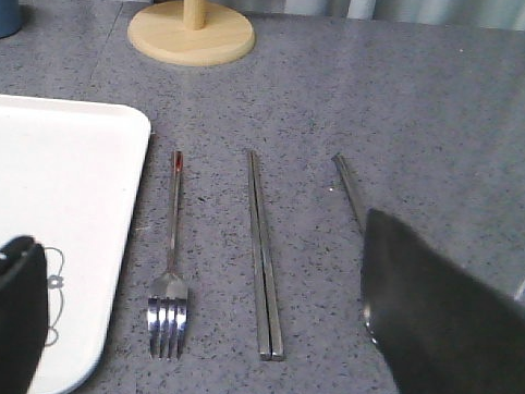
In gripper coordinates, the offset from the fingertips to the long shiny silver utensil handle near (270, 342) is 3.9 centimeters right, 16.3 centimeters down and 15.7 centimeters forward.
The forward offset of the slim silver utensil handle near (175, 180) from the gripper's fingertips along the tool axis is 28.6 centimeters.
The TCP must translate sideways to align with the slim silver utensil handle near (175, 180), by 2.3 centimeters left.
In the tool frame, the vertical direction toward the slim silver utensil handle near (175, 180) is down.
